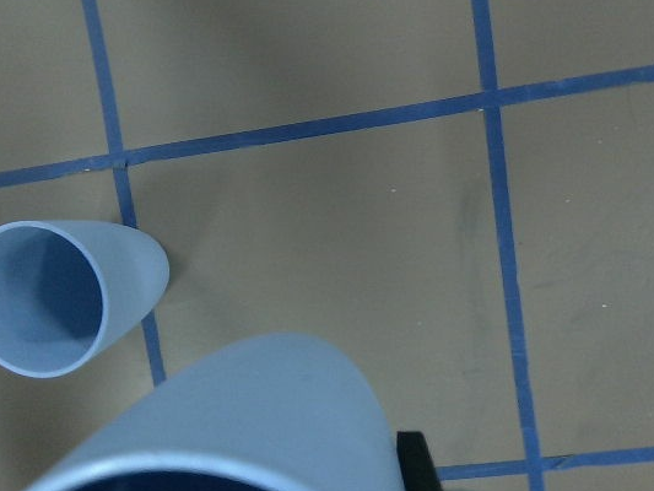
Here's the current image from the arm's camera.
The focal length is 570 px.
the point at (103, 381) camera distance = 405 mm
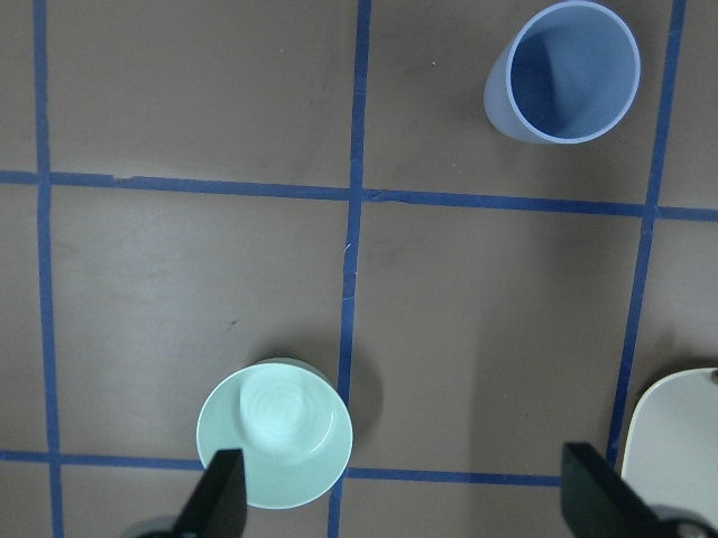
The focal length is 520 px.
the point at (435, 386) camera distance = 442 mm
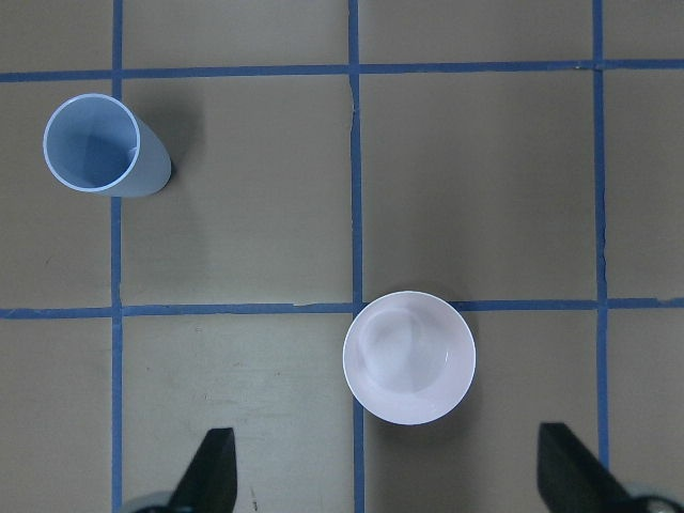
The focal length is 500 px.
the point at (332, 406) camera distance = 491 mm
